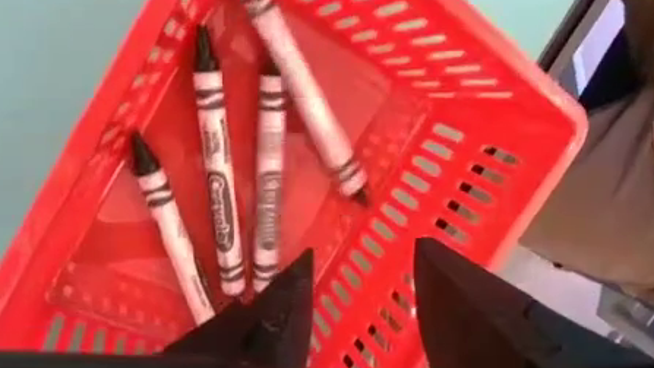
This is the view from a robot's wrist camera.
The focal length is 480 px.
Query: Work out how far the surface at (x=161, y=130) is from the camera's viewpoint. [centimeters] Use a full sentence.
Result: The surface at (x=161, y=130) has a depth from the camera of 14.4 centimeters.
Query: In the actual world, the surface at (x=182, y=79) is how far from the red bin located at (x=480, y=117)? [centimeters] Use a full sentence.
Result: As the crow flies, the surface at (x=182, y=79) to the red bin located at (x=480, y=117) is 9.6 centimeters.
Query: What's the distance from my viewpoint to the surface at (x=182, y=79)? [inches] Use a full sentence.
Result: From where the picture was taken, the surface at (x=182, y=79) is about 5.6 inches away.
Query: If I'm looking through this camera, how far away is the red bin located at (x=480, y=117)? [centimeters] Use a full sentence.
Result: The red bin located at (x=480, y=117) appears at a camera distance of 15.6 centimeters.
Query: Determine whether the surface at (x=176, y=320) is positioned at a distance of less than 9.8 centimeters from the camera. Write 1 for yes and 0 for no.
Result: 0
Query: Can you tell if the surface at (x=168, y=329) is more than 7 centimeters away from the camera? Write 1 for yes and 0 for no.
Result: 1
